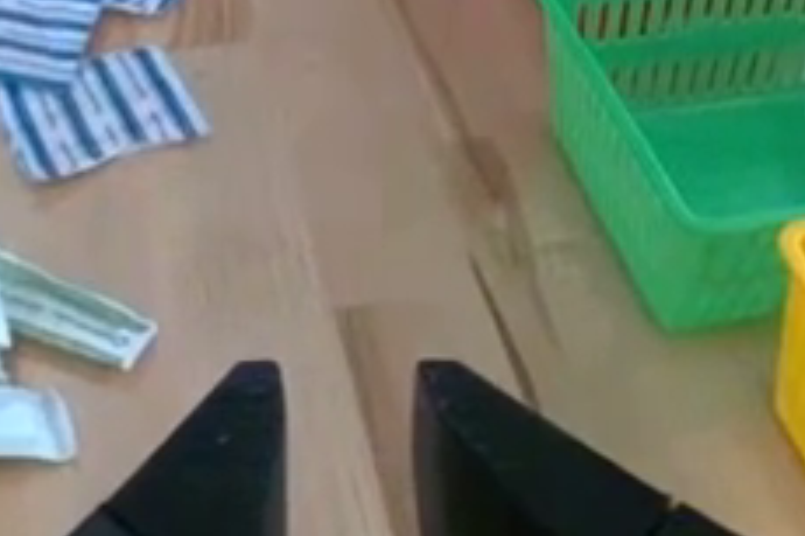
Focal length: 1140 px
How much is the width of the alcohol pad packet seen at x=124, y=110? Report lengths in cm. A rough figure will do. 6 cm
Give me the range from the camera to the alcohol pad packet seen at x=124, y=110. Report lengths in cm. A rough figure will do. 38 cm
